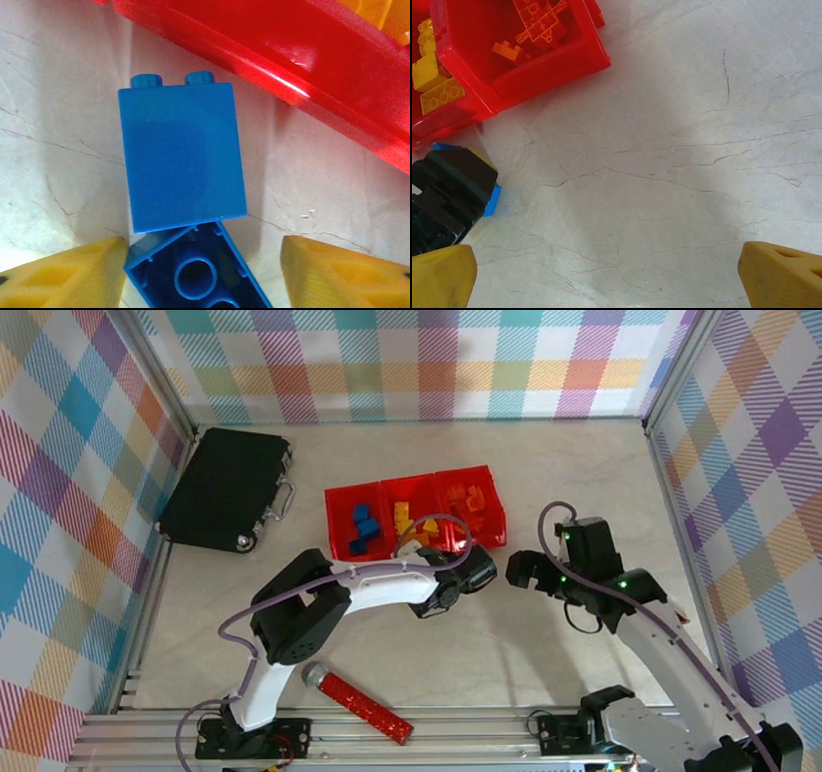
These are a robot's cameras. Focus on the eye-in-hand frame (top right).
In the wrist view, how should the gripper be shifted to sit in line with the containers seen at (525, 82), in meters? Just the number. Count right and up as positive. -0.068, +0.030
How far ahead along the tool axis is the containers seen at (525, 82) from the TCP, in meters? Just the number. 0.163
